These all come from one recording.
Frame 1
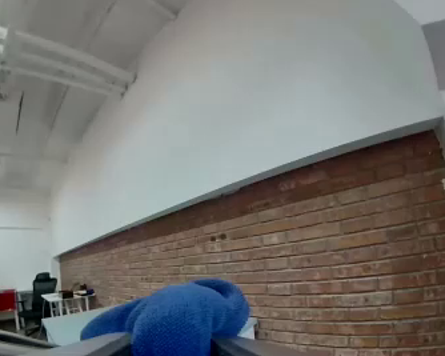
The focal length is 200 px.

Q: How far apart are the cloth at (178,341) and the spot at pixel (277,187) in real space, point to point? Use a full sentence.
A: As the crow flies, the cloth at (178,341) to the spot at pixel (277,187) is 99.1 cm.
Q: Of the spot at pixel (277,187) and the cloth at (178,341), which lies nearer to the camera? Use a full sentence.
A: Between the spot at pixel (277,187) and the cloth at (178,341), the one closer to the camera is the cloth at (178,341).
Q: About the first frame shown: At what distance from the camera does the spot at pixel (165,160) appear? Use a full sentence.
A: The camera's distance to the spot at pixel (165,160) comes out to 132.2 cm.
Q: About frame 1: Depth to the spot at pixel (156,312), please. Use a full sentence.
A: Relative to the camera, the spot at pixel (156,312) sits at a depth of 7.4 cm.
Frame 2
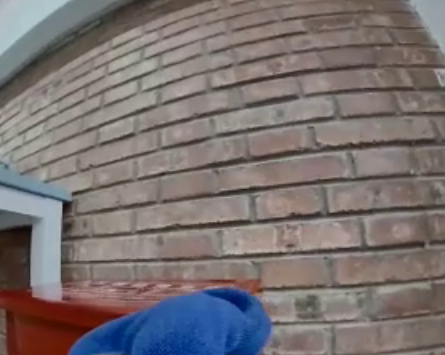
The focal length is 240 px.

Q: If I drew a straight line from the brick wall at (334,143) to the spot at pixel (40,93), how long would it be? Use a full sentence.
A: The brick wall at (334,143) and the spot at pixel (40,93) sit about 95.8 cm from each other.
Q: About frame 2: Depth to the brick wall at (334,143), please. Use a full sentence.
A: The depth of the brick wall at (334,143) is 44.8 cm.
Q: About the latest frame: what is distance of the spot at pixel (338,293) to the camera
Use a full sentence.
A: The camera sees the spot at pixel (338,293) at a depth of 35.7 cm.
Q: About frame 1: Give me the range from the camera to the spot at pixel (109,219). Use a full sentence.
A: The depth of the spot at pixel (109,219) is 166.0 cm.
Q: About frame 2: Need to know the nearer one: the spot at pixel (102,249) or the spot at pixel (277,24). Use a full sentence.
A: The spot at pixel (102,249) and the spot at pixel (277,24) differ in depth, and the closer of them is the spot at pixel (102,249).
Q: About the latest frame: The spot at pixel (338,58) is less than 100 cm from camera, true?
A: yes
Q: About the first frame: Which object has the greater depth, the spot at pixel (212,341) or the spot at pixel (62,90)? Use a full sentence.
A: Between the spot at pixel (212,341) and the spot at pixel (62,90), the greater distance from the camera belongs to the spot at pixel (62,90).
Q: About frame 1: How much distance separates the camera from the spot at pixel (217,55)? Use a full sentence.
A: The camera is separated from the spot at pixel (217,55) by 123.2 cm.
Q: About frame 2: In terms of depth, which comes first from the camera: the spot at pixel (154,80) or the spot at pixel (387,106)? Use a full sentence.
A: Looking at the spot at pixel (154,80) and the spot at pixel (387,106), what sits nearer the lens is the spot at pixel (387,106).
